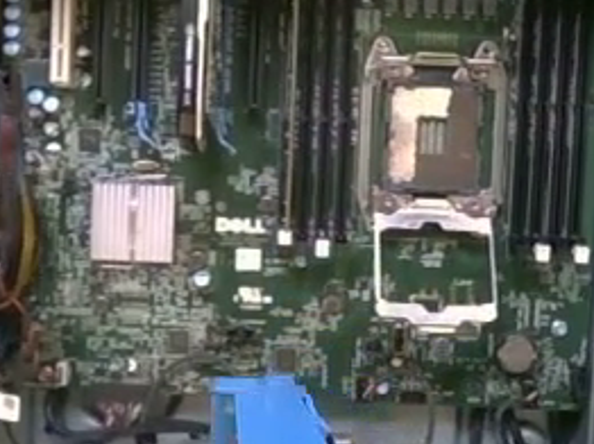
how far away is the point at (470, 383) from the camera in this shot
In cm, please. Close to 50.2cm.
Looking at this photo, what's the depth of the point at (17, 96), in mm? Roughly 482mm.
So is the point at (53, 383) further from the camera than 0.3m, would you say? Yes.
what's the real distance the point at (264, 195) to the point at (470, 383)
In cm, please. About 15.5cm, straight-line.
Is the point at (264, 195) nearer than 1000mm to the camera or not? Yes.
